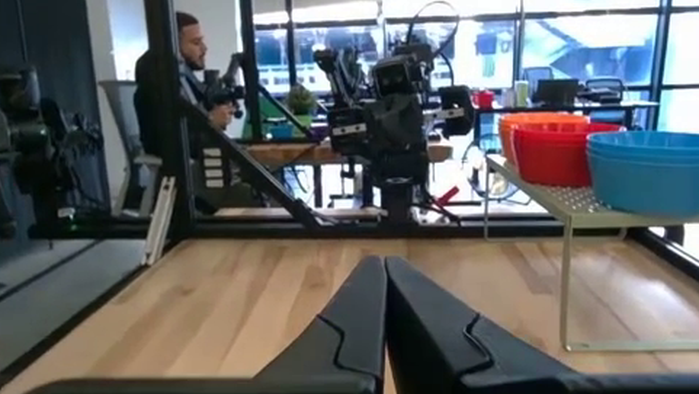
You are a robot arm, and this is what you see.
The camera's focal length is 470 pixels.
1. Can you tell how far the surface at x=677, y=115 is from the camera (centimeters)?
465.0 centimeters.
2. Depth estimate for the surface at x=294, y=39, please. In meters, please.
4.730 meters.
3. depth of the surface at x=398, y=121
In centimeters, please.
57.0 centimeters.
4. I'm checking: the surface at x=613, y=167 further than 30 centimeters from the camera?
Yes.
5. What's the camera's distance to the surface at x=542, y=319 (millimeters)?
505 millimeters.
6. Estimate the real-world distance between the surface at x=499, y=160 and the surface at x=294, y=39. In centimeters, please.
440.7 centimeters.
